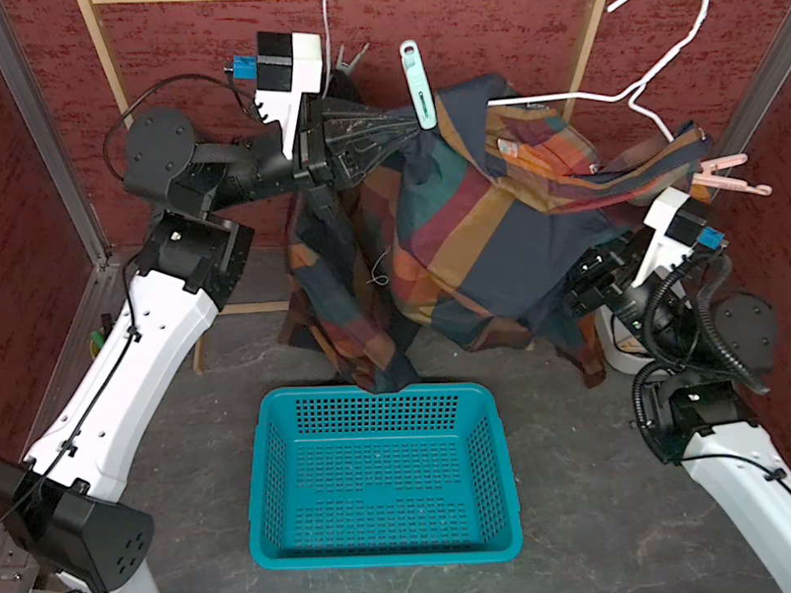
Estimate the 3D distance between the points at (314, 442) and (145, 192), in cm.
60.0
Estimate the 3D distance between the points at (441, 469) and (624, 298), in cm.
45.6
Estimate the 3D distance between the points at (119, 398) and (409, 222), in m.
0.286
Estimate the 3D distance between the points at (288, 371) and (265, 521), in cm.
30.9
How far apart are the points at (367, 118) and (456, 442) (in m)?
0.625
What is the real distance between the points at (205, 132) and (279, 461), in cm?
57.6
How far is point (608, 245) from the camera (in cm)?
58.0
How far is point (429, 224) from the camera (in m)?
0.531
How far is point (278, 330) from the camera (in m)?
1.102
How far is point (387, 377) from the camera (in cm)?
84.1
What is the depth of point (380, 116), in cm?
48.1
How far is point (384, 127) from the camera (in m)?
0.480
